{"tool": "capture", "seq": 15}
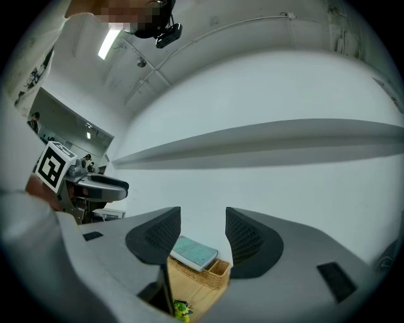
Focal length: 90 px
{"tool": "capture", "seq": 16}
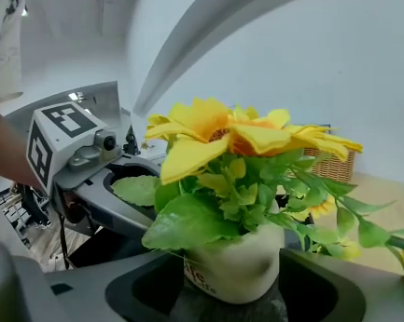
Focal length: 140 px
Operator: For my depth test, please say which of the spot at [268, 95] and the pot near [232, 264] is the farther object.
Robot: The spot at [268, 95]
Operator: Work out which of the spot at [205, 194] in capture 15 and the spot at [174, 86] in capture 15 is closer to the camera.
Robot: The spot at [205, 194] in capture 15
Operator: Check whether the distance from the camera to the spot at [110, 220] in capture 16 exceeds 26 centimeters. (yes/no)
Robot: No
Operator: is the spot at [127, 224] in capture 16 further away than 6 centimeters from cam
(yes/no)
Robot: Yes
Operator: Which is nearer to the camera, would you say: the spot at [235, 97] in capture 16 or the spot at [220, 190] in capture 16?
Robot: The spot at [220, 190] in capture 16
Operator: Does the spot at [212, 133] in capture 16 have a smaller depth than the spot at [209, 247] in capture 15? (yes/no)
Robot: Yes
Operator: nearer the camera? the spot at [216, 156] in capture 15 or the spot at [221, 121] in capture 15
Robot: The spot at [221, 121] in capture 15
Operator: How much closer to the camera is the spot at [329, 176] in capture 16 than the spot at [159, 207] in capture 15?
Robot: 44.2 centimeters
